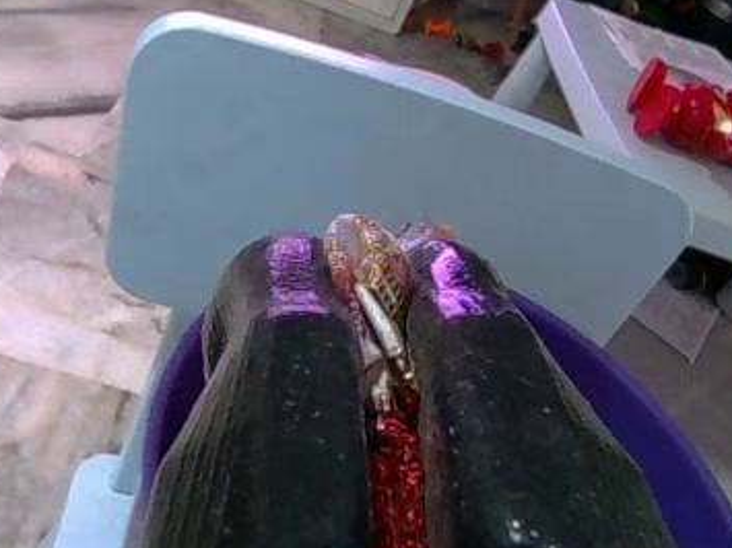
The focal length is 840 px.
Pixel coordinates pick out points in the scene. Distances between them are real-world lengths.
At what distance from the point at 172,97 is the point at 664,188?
30.6 cm

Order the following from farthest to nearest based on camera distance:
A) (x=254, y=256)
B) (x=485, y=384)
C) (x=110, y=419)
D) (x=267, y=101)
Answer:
(x=110, y=419) > (x=267, y=101) > (x=254, y=256) > (x=485, y=384)

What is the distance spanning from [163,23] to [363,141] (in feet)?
0.43

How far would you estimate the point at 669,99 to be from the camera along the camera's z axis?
97.7cm

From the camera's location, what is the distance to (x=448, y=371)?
7.0 centimetres

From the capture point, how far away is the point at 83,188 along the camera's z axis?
1234mm

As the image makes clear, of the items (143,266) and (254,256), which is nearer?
(254,256)

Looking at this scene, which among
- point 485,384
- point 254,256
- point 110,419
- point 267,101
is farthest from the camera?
point 110,419

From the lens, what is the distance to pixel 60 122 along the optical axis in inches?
51.80

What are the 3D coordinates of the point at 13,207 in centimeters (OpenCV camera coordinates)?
(-50.4, -9.5, 115.5)

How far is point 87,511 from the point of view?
61.1 cm

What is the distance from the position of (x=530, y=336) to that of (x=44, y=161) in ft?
4.21

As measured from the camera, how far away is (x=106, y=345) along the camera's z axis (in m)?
1.06

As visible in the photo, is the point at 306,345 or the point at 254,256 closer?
the point at 306,345

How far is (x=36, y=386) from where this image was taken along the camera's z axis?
98.7 cm

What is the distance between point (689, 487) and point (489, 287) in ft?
1.24

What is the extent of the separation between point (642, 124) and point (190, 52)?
70.4cm

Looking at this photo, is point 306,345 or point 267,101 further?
point 267,101

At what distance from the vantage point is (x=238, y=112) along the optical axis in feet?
1.54

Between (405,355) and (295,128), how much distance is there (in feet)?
1.35

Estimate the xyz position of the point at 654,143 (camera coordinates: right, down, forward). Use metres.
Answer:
(0.341, -0.157, 1.007)

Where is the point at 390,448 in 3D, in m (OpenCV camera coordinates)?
(0.002, 0.015, 0.076)

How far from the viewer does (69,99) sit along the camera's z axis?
1.36 meters
